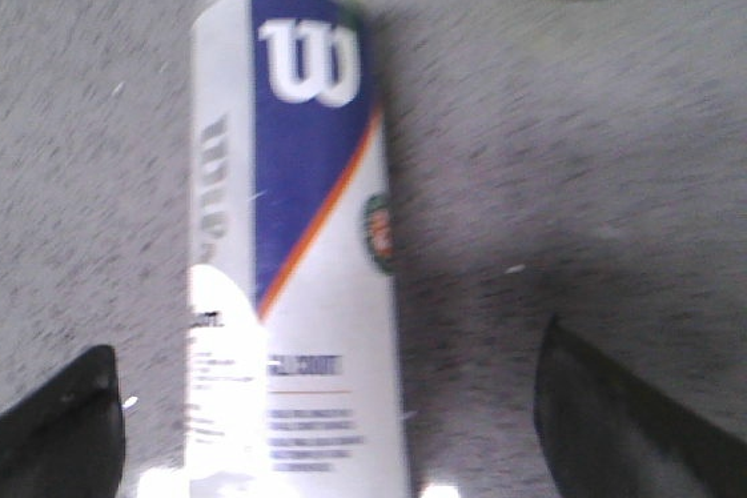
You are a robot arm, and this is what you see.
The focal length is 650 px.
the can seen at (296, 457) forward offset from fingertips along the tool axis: 6.5cm
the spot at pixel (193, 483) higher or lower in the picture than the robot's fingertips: lower
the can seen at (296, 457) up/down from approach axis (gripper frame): 7.3cm down
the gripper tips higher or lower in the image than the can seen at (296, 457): higher
